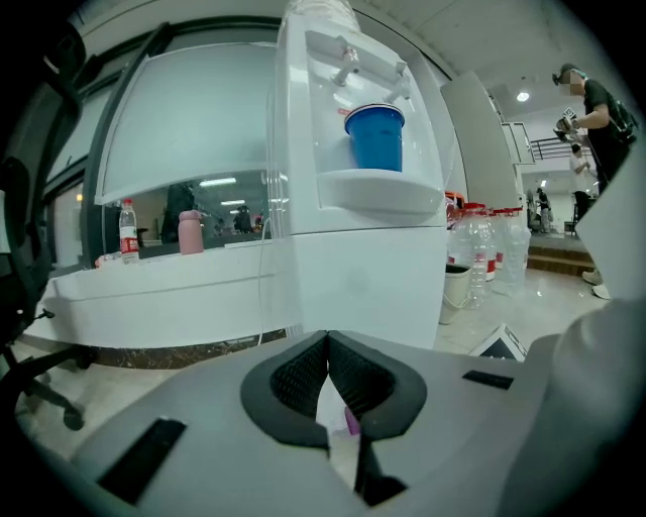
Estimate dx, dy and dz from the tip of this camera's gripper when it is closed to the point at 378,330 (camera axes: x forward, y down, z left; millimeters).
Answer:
(83, 49, -66)

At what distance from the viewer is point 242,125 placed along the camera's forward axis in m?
0.620

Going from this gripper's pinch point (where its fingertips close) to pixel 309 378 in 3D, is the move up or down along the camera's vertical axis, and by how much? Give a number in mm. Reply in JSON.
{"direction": "down", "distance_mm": 21}

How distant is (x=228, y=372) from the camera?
53 mm

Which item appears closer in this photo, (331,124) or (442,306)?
(331,124)

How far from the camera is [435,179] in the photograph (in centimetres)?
23.0

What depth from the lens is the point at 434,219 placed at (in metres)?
0.222

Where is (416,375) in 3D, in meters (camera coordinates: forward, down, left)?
(0.050, 0.050, -0.039)

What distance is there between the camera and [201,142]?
0.551m

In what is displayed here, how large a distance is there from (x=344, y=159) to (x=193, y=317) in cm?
56.2

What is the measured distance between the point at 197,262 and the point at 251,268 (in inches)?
6.50

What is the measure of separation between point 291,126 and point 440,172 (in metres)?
0.283

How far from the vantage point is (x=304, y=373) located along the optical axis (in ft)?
0.245

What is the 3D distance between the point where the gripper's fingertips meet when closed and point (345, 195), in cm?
12.0

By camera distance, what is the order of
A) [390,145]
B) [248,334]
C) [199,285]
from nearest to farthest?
[390,145] → [199,285] → [248,334]

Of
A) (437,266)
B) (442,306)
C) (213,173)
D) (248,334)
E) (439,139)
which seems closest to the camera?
(437,266)

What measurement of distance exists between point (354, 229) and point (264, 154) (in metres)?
0.824

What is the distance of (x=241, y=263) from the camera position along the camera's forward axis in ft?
1.357

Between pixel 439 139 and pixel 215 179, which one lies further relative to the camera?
pixel 439 139

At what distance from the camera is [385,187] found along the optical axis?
14.3 centimetres

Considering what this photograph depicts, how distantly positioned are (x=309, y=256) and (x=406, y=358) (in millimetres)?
112

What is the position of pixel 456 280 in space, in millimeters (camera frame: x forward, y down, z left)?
(463, 86, -493)

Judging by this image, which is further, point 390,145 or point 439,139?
point 439,139

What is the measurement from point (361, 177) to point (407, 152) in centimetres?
18.5

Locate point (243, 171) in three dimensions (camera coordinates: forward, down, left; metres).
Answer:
(0.666, -0.443, 0.415)

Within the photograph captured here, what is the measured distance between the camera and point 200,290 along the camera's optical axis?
36.9 centimetres

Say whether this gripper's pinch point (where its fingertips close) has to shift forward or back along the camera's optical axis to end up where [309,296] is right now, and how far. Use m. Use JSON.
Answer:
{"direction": "forward", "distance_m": 0.040}
